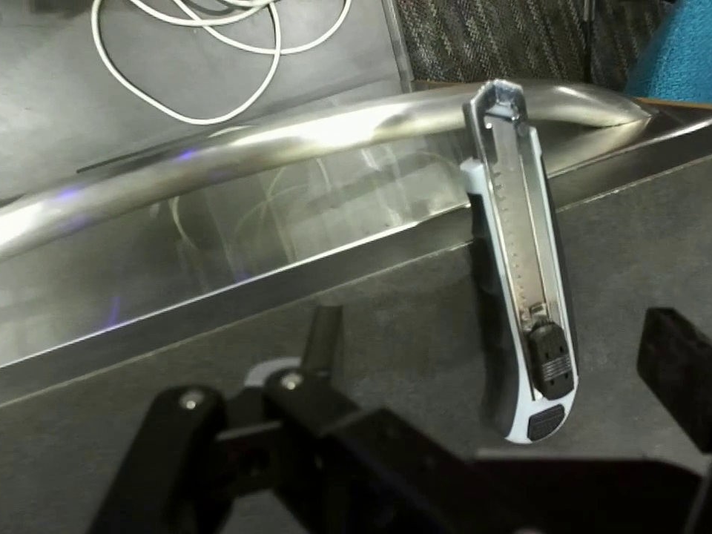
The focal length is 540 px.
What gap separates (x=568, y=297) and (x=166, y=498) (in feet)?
0.624

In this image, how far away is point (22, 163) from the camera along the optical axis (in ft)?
3.154

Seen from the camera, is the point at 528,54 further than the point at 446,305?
Yes

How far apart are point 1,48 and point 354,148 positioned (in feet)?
2.912

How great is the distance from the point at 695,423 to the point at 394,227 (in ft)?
0.501

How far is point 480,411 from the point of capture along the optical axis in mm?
259

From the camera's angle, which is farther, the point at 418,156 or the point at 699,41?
the point at 699,41

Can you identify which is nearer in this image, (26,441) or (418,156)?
(26,441)

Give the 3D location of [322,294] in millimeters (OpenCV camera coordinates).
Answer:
(-13, 11, 222)

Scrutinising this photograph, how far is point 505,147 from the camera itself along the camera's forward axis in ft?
0.657

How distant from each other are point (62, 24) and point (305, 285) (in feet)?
2.995

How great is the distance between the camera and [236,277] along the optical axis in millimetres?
261

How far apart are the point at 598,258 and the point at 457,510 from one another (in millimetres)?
201

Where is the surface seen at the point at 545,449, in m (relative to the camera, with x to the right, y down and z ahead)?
(0.099, 0.095, 0.277)

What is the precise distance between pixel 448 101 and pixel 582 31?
99.9cm

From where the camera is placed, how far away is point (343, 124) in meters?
0.281

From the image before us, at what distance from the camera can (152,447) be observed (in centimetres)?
9.5

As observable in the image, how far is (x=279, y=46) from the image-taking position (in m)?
0.985

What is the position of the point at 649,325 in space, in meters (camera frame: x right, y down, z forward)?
(0.084, 0.017, 0.150)

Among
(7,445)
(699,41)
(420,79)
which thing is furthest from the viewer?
(420,79)

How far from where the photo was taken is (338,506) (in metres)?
0.097

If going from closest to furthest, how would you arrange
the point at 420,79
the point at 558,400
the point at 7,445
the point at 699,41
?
the point at 7,445
the point at 558,400
the point at 699,41
the point at 420,79

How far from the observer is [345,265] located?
0.236m
